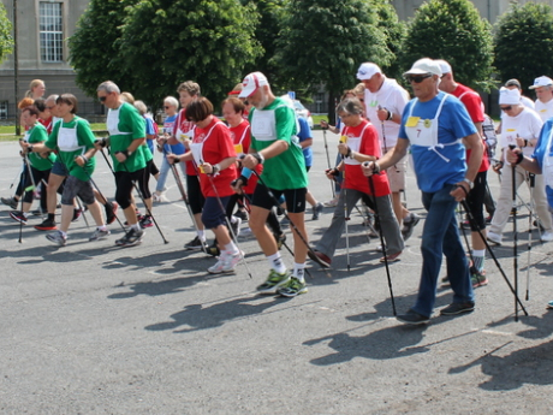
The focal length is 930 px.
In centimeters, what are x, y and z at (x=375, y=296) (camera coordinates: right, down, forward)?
(85, 76, 799)

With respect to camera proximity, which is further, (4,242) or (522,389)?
(4,242)

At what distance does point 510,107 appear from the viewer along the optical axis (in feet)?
34.4

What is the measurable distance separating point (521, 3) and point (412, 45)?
19798mm

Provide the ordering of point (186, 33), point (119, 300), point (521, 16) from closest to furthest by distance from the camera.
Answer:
1. point (119, 300)
2. point (186, 33)
3. point (521, 16)

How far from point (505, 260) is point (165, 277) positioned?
343 cm

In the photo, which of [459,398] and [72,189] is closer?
[459,398]

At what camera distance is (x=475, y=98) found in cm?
890

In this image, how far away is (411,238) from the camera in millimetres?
11297

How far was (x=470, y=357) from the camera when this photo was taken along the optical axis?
19.8 feet

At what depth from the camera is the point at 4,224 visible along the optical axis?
1296 cm

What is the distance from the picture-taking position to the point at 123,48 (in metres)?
44.9

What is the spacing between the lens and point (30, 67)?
189ft

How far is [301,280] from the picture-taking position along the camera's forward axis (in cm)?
811

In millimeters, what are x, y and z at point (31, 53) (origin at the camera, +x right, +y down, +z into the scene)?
(-15243, -9594, 58026)

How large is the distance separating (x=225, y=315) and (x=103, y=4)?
4530cm

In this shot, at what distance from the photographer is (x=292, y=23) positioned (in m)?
51.3

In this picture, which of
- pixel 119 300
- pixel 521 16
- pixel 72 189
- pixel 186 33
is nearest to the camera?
pixel 119 300

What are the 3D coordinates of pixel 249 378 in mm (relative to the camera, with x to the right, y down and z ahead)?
(-162, 1029, 5671)

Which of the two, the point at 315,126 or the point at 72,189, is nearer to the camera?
the point at 72,189

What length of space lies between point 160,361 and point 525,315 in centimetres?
288

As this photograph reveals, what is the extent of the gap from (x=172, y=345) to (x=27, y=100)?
8.49m

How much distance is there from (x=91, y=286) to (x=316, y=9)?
43326 millimetres
